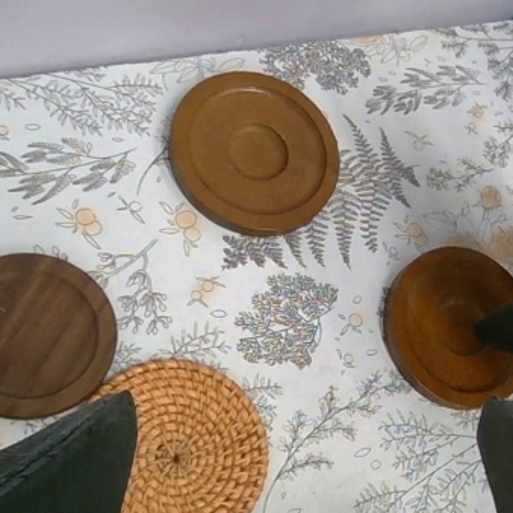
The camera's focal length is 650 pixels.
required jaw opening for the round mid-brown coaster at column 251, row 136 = 11 centimetres
